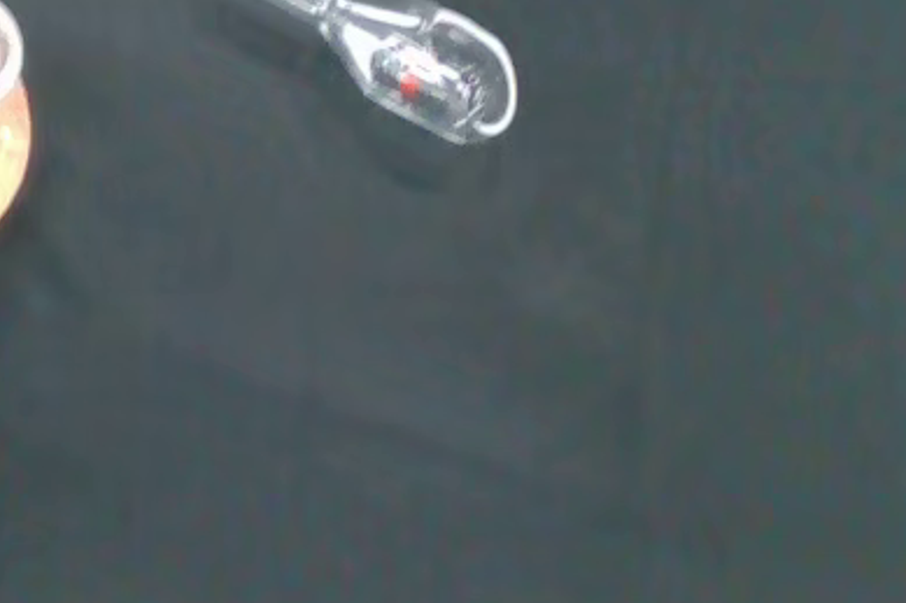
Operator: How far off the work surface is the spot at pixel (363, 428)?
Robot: Roughly 0 mm
